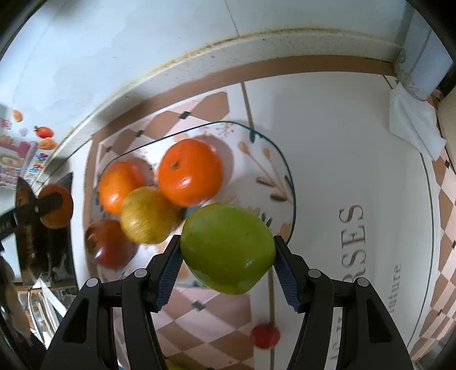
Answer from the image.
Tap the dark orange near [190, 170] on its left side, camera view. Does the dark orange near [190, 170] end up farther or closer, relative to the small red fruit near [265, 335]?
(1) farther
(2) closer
(2)
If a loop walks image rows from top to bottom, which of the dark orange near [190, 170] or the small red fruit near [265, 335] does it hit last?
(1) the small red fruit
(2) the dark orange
(1)
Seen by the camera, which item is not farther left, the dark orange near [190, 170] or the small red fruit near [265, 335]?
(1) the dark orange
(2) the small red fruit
(2)
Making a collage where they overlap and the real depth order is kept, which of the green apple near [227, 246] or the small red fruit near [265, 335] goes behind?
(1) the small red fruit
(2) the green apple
(1)
